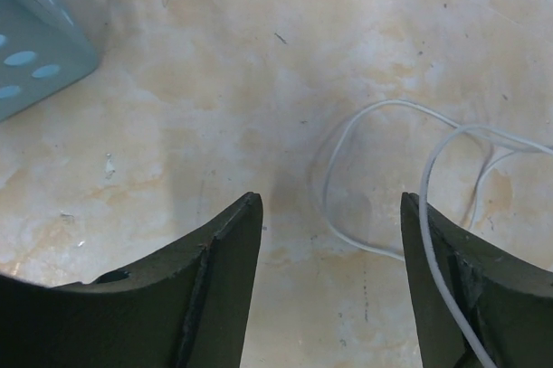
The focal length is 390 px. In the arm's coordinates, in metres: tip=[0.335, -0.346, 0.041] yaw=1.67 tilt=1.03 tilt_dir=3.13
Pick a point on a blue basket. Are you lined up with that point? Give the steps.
Blue basket: at (16, 50)
Going straight down, the gripper lands at: (321, 206)
Error right in the image ~ -0.102 m
Error up in the image ~ 0.046 m
Image right, in the arm's axes = (cos(yaw), sin(yaw)) = (cos(1.67), sin(1.67)) = (-0.099, 0.995)
Image up, in the arm's axes = (-sin(yaw), cos(yaw)) = (-0.995, -0.099)
Move = error right * image right + error up * image up = -0.102 * (-0.099, 0.995) + 0.046 * (-0.995, -0.099) = (-0.036, -0.106) m
Goal = tip + move = (0.335, -0.346) + (-0.036, -0.106) = (0.299, -0.452) m
Length of the move = sqrt((-0.036)**2 + (-0.106)**2) = 0.112 m
Lined up (within 0.02 m)? 0.112 >= 0.02, so no
